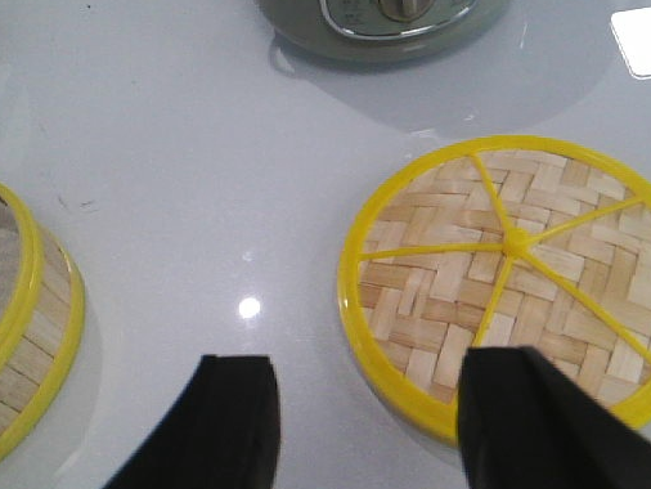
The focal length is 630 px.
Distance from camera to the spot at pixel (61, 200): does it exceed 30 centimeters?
Yep.

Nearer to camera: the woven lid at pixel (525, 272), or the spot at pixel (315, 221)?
The woven lid at pixel (525, 272).

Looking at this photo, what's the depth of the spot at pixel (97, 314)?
44.5 centimeters.

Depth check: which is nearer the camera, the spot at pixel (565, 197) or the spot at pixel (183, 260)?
The spot at pixel (565, 197).

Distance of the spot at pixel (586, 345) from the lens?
34.5 centimeters.

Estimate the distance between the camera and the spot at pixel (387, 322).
37.7 centimeters.

